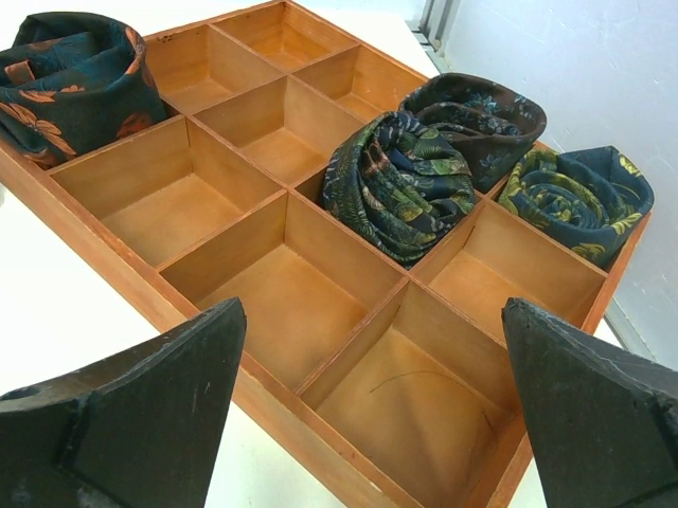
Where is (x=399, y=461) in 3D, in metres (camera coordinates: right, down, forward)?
(0.029, 0.097, 0.211)

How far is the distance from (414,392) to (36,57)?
0.876ft

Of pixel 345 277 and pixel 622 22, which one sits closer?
pixel 345 277

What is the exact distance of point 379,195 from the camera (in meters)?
0.24

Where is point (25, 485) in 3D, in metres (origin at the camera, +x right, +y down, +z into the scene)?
(-0.041, 0.030, 0.063)

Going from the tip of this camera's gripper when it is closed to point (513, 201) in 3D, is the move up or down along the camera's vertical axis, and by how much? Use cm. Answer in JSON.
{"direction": "up", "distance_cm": 4.9}

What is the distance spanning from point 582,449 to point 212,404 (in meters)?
0.09

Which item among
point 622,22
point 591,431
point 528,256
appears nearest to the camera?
point 591,431

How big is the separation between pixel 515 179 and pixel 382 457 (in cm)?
17.6

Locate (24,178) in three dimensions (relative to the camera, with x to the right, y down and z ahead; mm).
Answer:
(-158, -38, 244)

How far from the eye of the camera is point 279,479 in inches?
8.02

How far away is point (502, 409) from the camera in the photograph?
230 millimetres

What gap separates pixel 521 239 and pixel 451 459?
0.13m

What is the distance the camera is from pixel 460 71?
54.1 cm

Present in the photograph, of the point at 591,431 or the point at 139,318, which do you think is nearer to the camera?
the point at 591,431

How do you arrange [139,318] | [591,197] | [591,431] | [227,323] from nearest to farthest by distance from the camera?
[591,431], [227,323], [139,318], [591,197]

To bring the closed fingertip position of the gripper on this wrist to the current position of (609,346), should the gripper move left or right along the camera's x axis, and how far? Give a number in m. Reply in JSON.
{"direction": "right", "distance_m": 0.048}

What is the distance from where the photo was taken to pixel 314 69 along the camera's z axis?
1.132 feet

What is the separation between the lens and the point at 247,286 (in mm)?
262

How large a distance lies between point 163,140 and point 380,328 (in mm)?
168

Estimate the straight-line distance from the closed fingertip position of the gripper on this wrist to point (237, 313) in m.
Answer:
0.04

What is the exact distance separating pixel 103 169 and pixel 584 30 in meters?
0.36

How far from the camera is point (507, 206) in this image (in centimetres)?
27.2

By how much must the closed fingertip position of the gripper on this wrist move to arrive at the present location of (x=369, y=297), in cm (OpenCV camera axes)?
(0.6, 0.7, 10.7)

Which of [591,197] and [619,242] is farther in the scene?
[591,197]

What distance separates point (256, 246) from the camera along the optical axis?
0.864 feet

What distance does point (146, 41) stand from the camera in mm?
327
